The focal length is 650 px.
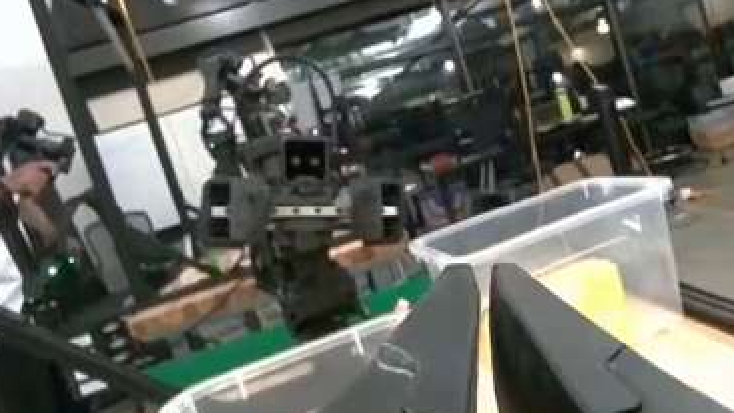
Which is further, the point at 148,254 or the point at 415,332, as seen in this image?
the point at 148,254

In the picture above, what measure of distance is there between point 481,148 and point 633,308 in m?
4.08

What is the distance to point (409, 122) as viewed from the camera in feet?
15.31

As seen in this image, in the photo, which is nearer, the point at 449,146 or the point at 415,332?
the point at 415,332

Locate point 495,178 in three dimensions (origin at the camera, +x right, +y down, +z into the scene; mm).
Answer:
(931, -203, 4593)

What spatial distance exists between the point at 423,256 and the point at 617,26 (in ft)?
15.28

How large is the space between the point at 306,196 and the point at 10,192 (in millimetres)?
1592

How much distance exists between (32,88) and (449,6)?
8.964 feet

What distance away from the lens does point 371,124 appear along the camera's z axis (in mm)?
4651

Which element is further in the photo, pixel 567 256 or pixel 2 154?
pixel 2 154

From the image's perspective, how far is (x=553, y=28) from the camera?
4.67m

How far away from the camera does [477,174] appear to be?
455.5cm

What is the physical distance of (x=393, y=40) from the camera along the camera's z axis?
15.283 ft

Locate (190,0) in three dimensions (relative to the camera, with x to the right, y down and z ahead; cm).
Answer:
(-120.6, -142.2, 456.0)

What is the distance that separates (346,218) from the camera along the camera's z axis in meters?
0.62

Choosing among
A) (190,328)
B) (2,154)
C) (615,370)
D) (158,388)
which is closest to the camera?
(615,370)

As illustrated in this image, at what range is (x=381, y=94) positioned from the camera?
466.4 centimetres

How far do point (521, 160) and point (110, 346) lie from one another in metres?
3.41

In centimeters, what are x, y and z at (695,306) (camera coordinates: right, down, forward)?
(33.8, 10.3, 63.8)

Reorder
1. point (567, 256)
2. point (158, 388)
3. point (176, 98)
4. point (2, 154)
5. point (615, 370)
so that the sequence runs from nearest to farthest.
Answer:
point (615, 370) < point (567, 256) < point (158, 388) < point (2, 154) < point (176, 98)

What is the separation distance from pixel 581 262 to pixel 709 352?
0.14 m

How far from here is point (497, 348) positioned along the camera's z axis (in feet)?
0.30

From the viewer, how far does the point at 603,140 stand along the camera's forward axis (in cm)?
440.7
